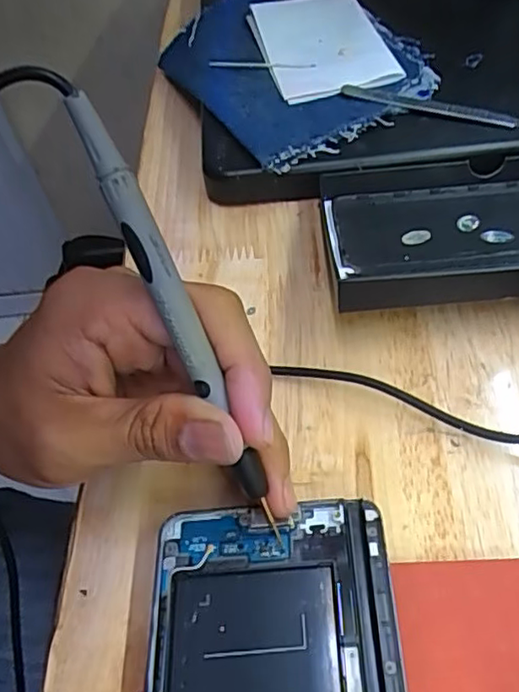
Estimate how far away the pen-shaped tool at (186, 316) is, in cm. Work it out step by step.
Edges: (72, 92), (279, 536)
True size across the line of sight ≈ 14.7 cm
Size in pixels = √((279 - 72)² + (536 - 92)²) = 490 px
Focal length ≈ 600 px
Depth = focal length × true size / size in pixels = 600 × 14.7 / 490 = 18.0 cm
